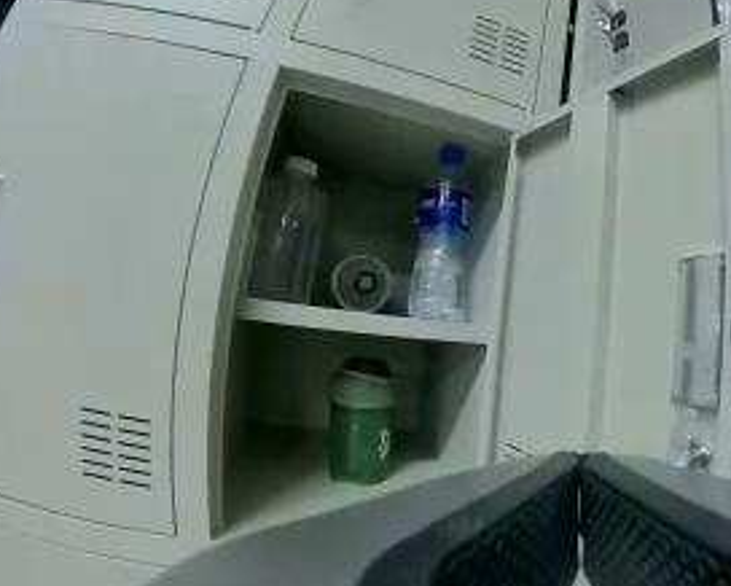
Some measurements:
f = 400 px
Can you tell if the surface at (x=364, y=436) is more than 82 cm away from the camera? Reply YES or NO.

NO

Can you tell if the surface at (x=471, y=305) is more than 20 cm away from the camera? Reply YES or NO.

YES

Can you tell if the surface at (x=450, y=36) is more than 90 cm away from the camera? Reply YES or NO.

NO

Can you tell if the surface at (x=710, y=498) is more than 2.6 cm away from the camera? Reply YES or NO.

YES

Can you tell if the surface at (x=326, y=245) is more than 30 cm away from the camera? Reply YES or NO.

YES

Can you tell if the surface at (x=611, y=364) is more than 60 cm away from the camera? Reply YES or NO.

NO

